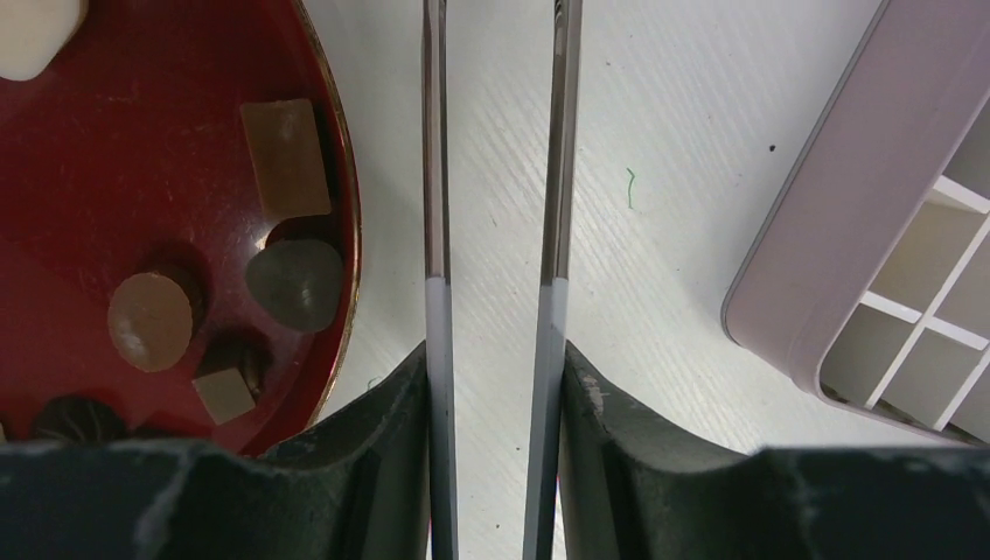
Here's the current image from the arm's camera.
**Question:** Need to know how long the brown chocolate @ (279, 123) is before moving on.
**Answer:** 3.5 cm.

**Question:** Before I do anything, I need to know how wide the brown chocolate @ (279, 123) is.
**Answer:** 2.0 cm.

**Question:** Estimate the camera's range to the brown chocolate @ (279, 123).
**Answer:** 15.2 cm.

